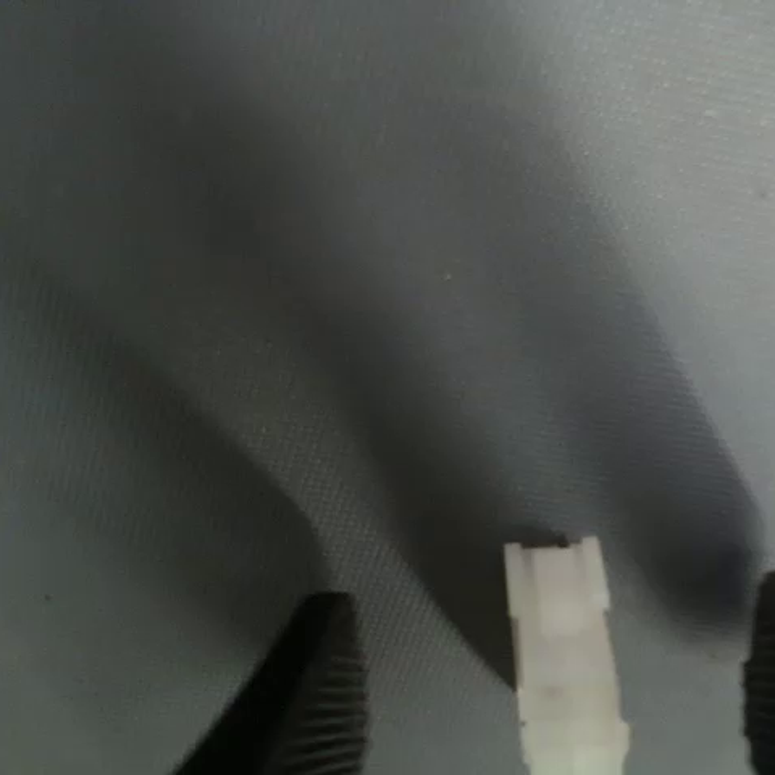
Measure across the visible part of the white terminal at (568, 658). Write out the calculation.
Physical size ≈ 1.0 cm
Edge pixels: (515, 663), (612, 654)
Size in the image = sqrt((612 - 515)^2 + (663 - 654)^2) = 97 px
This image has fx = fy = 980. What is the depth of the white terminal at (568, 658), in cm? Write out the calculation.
Depth = focal length * physical size / size in the image = 980 * 1.0 / 97 = 10.1 cm
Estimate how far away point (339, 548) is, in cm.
12.1
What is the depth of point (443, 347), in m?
0.111
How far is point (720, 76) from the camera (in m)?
0.100
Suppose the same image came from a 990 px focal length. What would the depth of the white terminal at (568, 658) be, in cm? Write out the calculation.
Depth = focal length * physical size / size in the image = 990 * 1.0 / 97 = 10.2 cm
